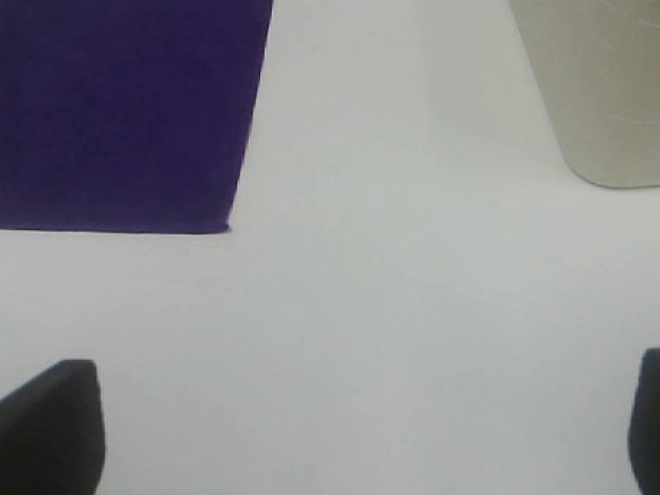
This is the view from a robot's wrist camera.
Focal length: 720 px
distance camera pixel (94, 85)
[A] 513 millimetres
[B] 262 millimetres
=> A
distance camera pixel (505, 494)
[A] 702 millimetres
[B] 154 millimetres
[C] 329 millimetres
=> C
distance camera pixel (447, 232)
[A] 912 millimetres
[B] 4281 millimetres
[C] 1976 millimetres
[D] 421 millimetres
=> D
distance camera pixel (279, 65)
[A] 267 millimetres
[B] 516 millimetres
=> B
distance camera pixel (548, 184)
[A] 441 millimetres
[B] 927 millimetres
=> A
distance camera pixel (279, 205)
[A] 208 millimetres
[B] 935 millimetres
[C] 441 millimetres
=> C
